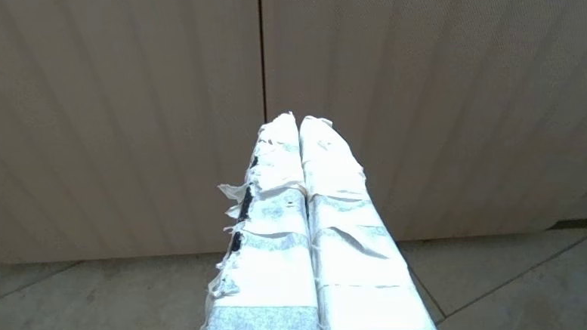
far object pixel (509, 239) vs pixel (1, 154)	pixel (509, 239)
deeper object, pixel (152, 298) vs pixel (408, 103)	pixel (152, 298)
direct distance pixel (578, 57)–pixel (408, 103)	14.4 centimetres
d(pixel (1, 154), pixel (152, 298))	33.0 centimetres
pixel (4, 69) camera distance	37.9 centimetres
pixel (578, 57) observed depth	43.4 centimetres
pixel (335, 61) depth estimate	41.1 centimetres
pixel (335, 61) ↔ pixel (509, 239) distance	51.3 centimetres
